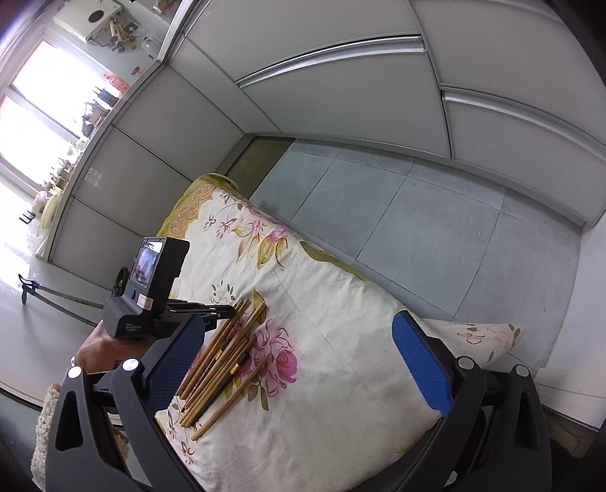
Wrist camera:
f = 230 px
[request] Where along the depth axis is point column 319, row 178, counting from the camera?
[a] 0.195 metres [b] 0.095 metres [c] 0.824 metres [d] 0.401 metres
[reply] [c]
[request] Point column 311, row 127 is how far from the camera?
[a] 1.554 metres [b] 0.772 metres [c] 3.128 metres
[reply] [b]
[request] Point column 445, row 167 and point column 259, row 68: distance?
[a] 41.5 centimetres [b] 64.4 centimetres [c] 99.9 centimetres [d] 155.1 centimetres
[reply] [b]
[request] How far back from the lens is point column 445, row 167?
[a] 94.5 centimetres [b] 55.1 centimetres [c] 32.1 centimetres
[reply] [b]
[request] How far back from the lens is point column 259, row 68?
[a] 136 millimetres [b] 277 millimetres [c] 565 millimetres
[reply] [c]
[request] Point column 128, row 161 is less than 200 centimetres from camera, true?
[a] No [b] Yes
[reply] [b]
